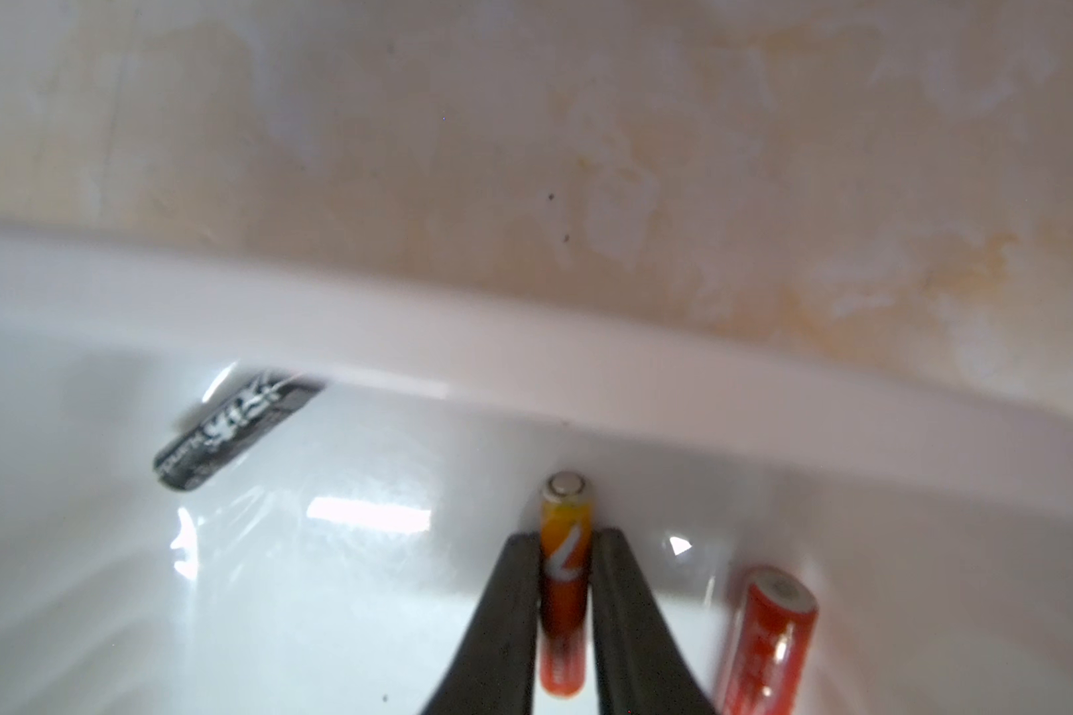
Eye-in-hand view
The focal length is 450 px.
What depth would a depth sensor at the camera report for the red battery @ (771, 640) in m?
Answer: 0.087 m.
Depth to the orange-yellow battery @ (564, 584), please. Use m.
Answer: 0.085 m.
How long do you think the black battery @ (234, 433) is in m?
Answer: 0.032 m.
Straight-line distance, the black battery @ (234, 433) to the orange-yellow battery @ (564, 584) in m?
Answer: 0.069 m.
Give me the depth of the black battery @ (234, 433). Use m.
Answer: 0.085 m.
